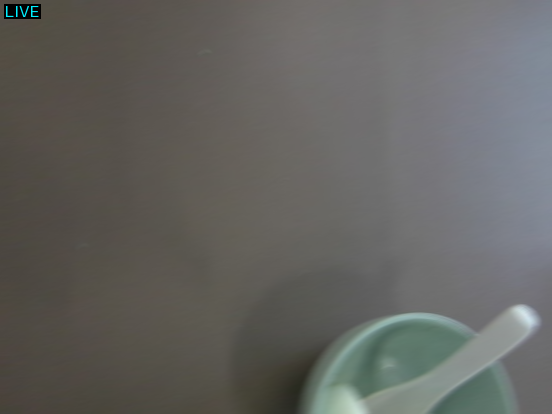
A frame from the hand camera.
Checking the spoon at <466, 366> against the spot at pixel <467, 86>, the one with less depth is the spoon at <466, 366>.
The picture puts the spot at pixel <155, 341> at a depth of 23.7 centimetres.
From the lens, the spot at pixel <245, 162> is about 26.6 centimetres away.
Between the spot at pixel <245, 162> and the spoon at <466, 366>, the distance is 18.1 centimetres.
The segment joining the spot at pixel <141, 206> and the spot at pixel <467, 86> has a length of 27.8 centimetres.
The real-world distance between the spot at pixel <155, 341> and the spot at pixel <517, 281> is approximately 28.5 centimetres.
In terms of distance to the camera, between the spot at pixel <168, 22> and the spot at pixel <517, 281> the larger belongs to the spot at pixel <517, 281>.
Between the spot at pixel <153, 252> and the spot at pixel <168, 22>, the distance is 14.9 centimetres.
